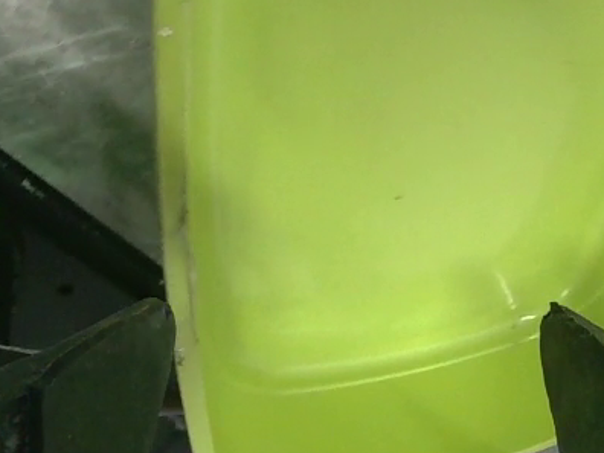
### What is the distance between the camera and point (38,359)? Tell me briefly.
4.3 inches, roughly.

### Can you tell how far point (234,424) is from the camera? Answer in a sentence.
That's 13.1 inches.

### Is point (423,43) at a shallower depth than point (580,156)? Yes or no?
Yes

